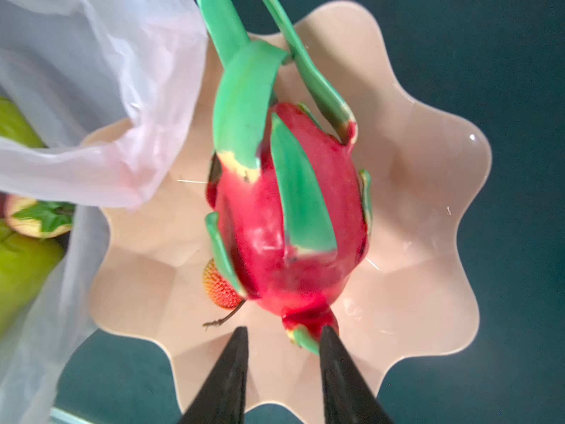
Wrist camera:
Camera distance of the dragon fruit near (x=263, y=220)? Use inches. I'd say 3.8 in.
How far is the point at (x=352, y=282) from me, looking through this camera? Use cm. Depth: 18.6 cm.
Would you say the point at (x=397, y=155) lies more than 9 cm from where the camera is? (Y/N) Y
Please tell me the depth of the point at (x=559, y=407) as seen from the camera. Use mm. I'd estimate 208 mm.
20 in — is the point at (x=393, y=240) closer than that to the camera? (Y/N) Y
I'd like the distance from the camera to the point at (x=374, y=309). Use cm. Its depth is about 17.1 cm.
